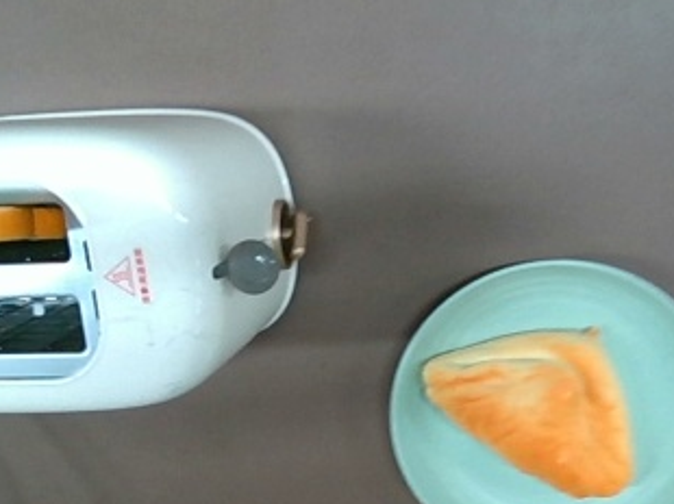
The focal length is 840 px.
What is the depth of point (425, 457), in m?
0.537
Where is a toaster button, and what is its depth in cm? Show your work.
Location: (248, 266)
Opposite edges: (229, 250), (270, 286)
Size in the image = √((270 − 229)² + (286 − 250)²) = 55 px
Physical size ≈ 2.4 cm
Depth = focal length × physical size ÷ size in the image = 840 × 2.4 ÷ 55 = 36.7 cm
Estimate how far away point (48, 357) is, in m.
0.383
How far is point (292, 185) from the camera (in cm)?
50.3
